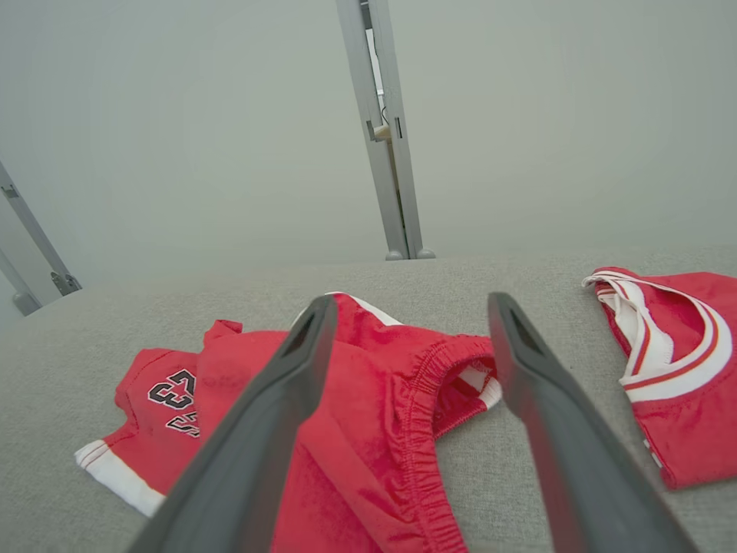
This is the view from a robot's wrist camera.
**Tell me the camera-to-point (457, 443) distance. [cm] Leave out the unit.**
23.5

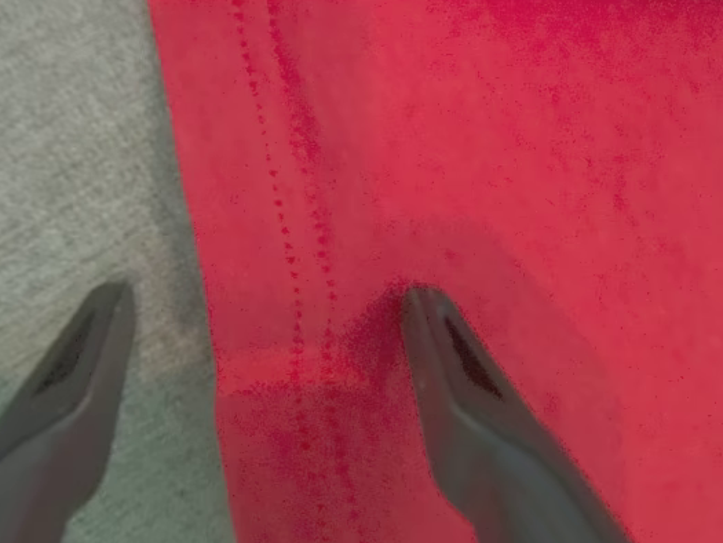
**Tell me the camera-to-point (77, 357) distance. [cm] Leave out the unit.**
8.4

